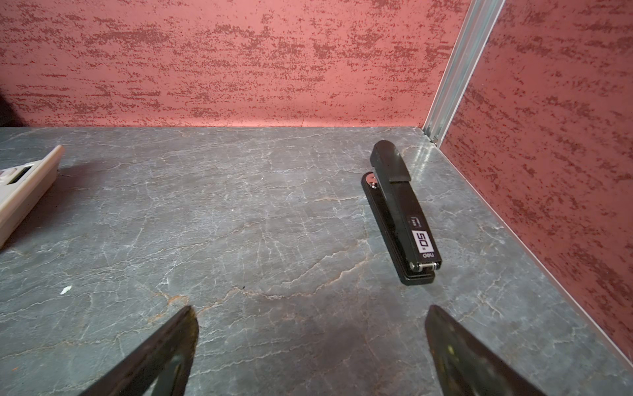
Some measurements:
Along the gripper's forward direction, how far do the fingertips have left to the black stapler? A rough figure will do.

12 centimetres.

Please check if the fingers are aligned to the black stapler within 3 centimetres.

No.

